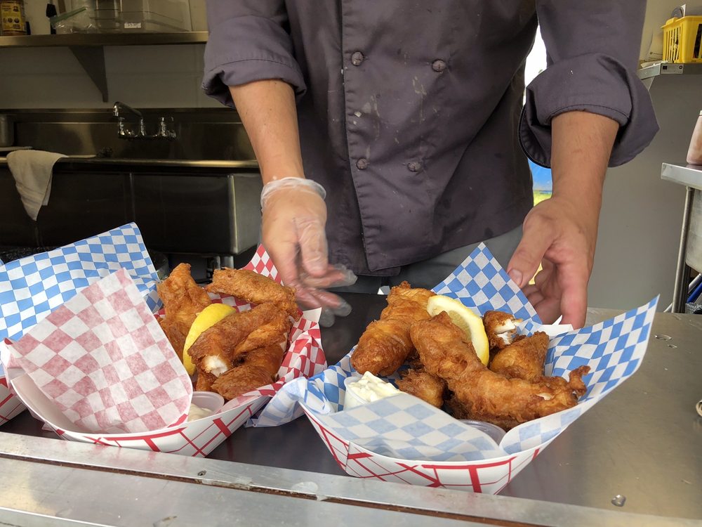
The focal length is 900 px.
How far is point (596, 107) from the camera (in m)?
0.895
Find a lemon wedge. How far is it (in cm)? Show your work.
Pixel: (201, 327)
Endpoints: (182, 365), (219, 303)
Span in pixels = sqrt((219 - 182)^2 + (365 - 303)^2) = 72 px
Actual span: about 5.8 cm
Depth = focal length * actual span / span in pixels = 900 * 5.8 / 72 = 72.5 cm
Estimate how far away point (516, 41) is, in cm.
104.9
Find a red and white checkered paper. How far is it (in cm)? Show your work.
Pixel: (107, 362)
Endpoints: (45, 318), (185, 417)
Span in pixels = sqrt((185 - 45)^2 + (417 - 318)^2) = 171 px
Actual span: about 12.0 cm
Depth = focal length * actual span / span in pixels = 900 * 12.0 / 171 = 63.2 cm
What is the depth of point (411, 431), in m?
0.559
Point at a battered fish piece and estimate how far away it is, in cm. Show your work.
Pixel: (489, 383)
Endpoints: (412, 341), (571, 407)
Span in pixels = sqrt((571 - 412)^2 + (407 - 341)^2) = 172 px
Actual span: about 12.0 cm
Depth = focal length * actual span / span in pixels = 900 * 12.0 / 172 = 62.8 cm
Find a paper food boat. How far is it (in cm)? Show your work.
Pixel: (437, 433)
Endpoints: (328, 447), (648, 332)
Span in pixels = sqrt((648 - 328)^2 + (447 - 332)^2) = 340 px
Actual span: about 21.7 cm
Depth = focal length * actual span / span in pixels = 900 * 21.7 / 340 = 57.4 cm
